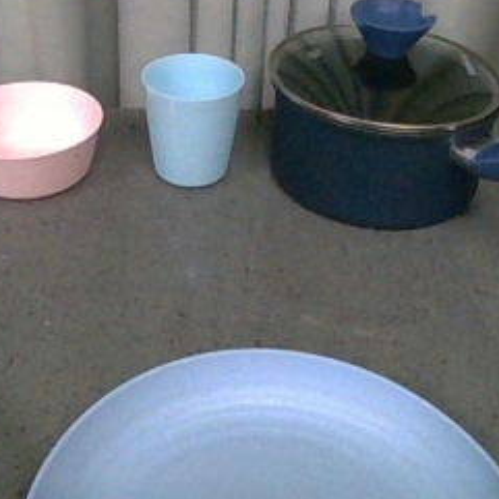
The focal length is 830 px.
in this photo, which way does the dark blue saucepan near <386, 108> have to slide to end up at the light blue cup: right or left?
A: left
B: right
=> A: left
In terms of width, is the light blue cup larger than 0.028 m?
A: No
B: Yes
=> B: Yes
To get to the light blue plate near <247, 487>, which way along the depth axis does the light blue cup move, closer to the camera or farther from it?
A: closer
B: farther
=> A: closer
